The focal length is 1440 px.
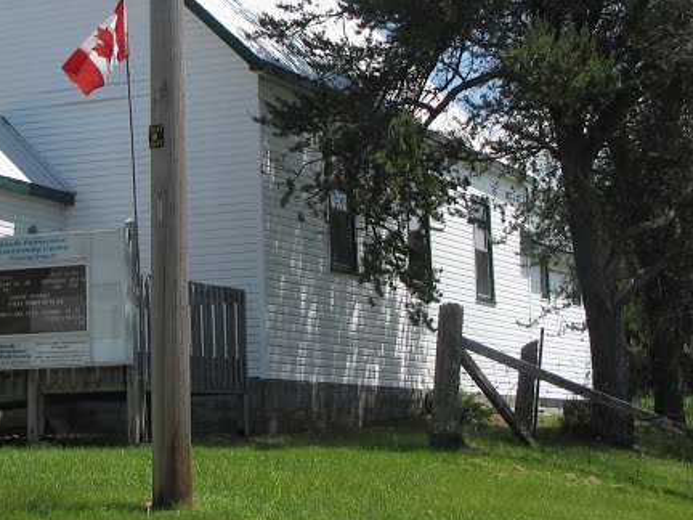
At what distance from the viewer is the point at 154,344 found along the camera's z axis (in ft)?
34.3

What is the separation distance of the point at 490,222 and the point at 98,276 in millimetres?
15608

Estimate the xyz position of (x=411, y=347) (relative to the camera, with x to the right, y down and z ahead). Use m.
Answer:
(1.15, 1.57, 26.81)

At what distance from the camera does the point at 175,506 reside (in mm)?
10164

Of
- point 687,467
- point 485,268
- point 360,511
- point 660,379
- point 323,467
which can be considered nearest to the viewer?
point 360,511

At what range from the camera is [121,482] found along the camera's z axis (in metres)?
11.8

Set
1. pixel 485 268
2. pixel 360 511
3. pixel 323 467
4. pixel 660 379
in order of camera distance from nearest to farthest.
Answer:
pixel 360 511, pixel 323 467, pixel 660 379, pixel 485 268

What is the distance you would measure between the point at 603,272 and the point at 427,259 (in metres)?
2.71

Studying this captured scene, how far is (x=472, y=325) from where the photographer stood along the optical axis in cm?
2972

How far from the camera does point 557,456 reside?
58.1 ft

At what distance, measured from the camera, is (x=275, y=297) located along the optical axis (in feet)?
69.9

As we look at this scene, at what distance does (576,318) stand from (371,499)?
83.1 ft

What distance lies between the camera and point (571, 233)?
72.0ft

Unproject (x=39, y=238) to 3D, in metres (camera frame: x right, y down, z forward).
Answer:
(-3.42, -0.23, 15.87)

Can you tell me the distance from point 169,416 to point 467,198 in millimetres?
11510

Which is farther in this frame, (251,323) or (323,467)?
(251,323)

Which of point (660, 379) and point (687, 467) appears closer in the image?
point (687, 467)

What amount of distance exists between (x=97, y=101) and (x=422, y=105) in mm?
5157

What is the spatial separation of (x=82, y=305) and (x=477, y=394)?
12691 millimetres

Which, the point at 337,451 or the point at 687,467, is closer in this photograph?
the point at 337,451

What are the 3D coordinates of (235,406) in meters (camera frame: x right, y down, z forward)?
(-1.53, 1.99, 19.84)

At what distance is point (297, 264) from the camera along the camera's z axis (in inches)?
874

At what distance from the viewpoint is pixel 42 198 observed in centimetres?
2165
